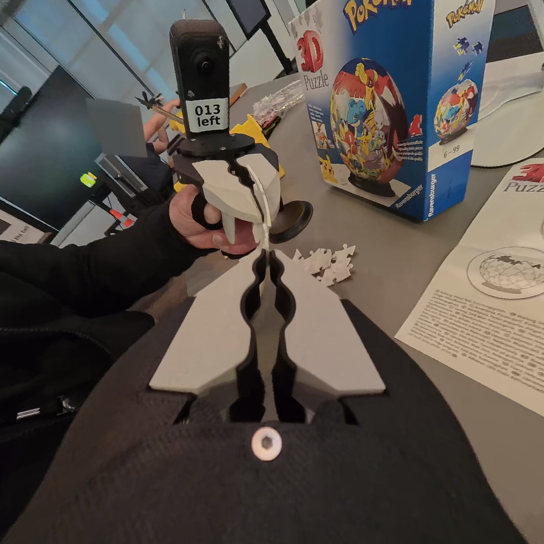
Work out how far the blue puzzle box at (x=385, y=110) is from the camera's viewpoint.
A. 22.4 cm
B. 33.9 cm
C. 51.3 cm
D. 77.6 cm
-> A.
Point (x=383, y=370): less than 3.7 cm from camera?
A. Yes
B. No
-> B.
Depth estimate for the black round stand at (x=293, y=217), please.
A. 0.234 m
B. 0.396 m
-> B.
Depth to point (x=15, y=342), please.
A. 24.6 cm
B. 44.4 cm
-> A.
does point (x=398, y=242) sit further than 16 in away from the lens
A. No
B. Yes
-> A.
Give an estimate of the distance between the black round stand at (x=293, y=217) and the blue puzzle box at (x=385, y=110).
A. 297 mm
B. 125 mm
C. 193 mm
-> C.
